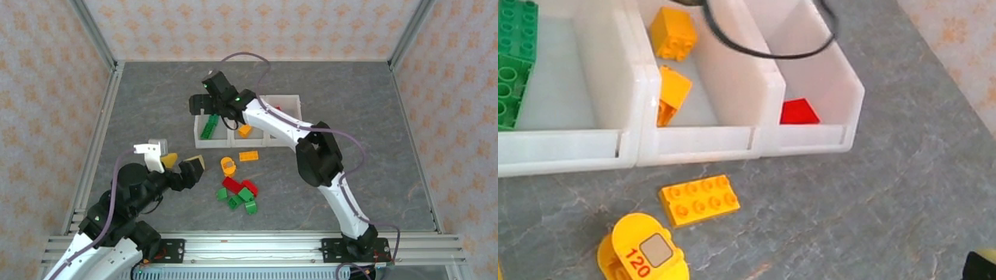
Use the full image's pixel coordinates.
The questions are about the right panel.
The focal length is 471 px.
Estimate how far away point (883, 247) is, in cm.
46.4
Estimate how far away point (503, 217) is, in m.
0.304
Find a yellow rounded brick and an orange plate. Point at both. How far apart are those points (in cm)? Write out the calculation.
Yellow rounded brick: at (645, 262), depth ≈ 29.9 cm
Orange plate: at (700, 200), depth ≈ 37.8 cm
Gap across the image ≈ 3.9 cm
Depth gap = 37.8 - 29.9 = 7.9 cm
Total distance = sqrt(gap across the image^2 + depth gap^2) = sqrt(3.9^2 + 7.9^2) = 8.8 cm
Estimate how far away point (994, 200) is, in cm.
62.6
